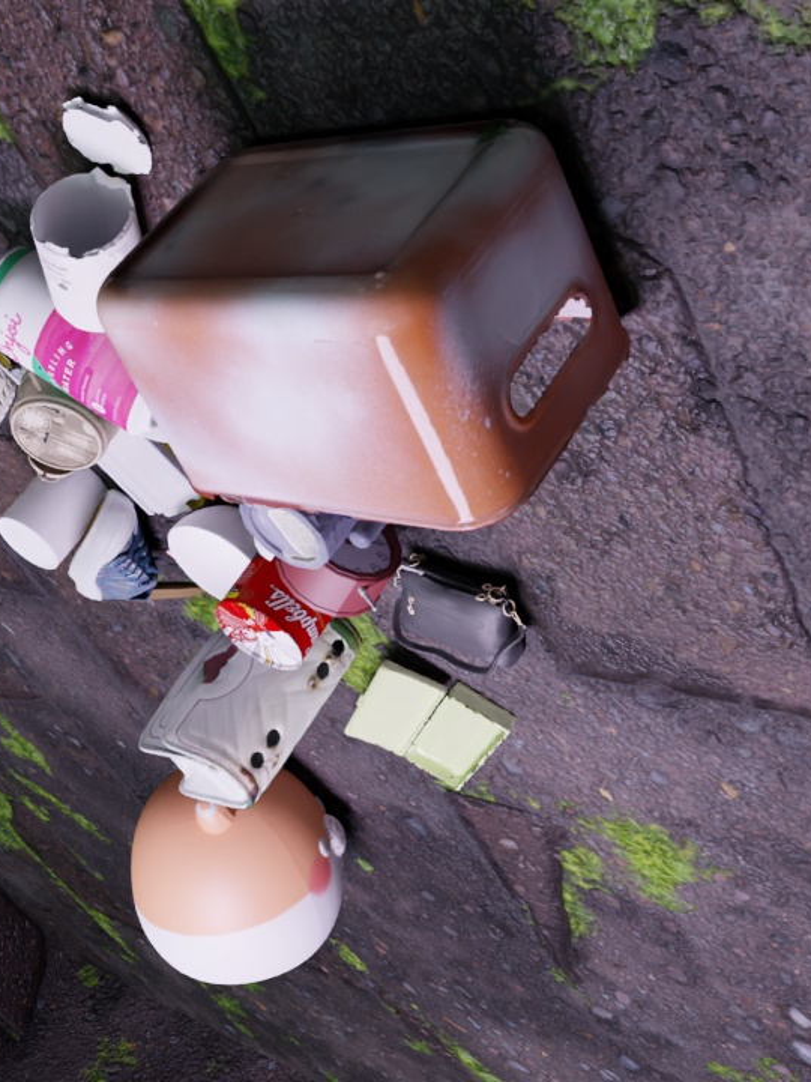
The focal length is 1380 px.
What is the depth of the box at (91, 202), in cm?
97.2
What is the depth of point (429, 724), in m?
1.320
